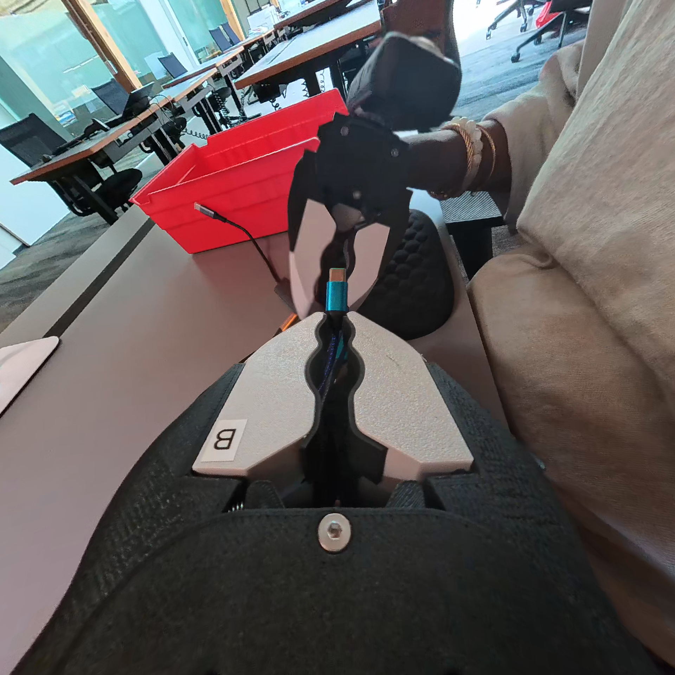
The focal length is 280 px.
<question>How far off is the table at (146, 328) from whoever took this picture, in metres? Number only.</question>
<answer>0.370</answer>
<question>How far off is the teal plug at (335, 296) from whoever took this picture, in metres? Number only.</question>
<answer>0.137</answer>
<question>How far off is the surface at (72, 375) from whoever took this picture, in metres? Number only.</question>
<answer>0.353</answer>
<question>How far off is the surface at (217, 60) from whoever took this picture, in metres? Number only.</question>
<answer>3.503</answer>
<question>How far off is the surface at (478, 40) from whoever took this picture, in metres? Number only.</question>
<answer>3.369</answer>
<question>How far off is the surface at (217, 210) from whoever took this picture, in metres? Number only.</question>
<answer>0.388</answer>
